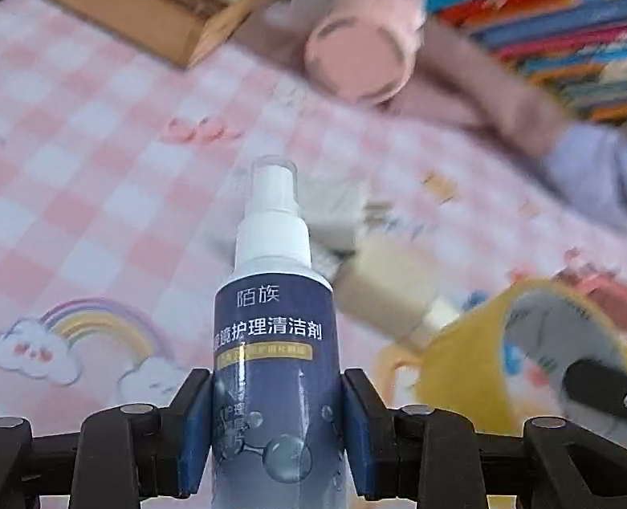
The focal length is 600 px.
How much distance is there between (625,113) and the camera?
2.160 ft

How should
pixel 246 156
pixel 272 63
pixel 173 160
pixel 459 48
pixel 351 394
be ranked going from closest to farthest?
1. pixel 351 394
2. pixel 173 160
3. pixel 246 156
4. pixel 272 63
5. pixel 459 48

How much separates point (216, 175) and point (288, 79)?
155 millimetres

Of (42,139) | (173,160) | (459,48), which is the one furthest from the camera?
(459,48)

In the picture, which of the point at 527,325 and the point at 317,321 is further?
the point at 527,325

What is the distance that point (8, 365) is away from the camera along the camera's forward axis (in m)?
0.237

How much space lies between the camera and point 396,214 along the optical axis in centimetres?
43.7

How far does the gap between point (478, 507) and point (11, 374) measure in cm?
22.5

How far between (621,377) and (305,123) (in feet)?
1.083

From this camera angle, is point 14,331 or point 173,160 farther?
point 173,160

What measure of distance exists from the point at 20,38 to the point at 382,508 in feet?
1.265

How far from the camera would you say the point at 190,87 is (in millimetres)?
424

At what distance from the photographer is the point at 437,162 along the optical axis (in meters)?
0.514

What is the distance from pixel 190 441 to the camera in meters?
0.104

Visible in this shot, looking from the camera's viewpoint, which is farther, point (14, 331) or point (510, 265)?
point (510, 265)

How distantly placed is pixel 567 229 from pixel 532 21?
0.256 m

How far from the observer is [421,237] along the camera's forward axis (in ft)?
1.421

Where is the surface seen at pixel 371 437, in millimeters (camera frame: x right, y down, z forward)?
(10, 32, 102)

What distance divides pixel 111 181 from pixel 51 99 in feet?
0.264

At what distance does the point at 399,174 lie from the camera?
0.473 metres

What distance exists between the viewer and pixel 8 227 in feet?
0.919

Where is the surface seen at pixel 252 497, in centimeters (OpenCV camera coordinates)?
(-1.2, 4.9, 11.3)

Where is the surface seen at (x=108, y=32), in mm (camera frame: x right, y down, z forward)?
(-158, -173, 425)
